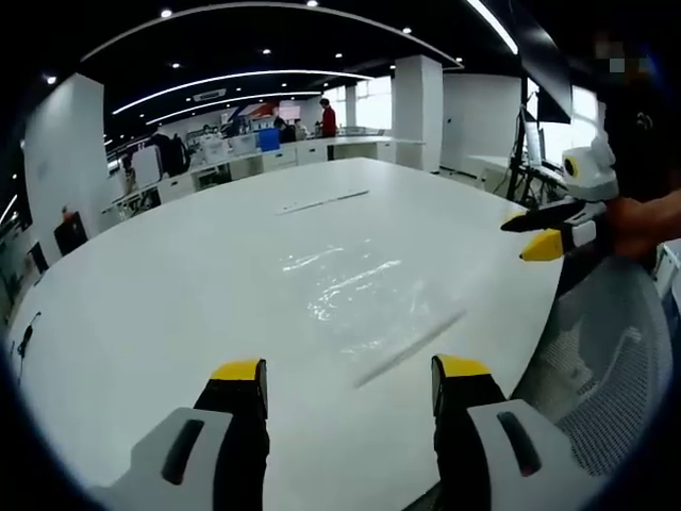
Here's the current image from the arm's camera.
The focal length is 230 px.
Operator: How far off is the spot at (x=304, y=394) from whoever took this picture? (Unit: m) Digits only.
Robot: 0.18
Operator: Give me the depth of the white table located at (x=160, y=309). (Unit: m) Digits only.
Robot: 0.26
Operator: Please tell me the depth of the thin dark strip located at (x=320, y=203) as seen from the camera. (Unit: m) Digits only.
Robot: 0.60
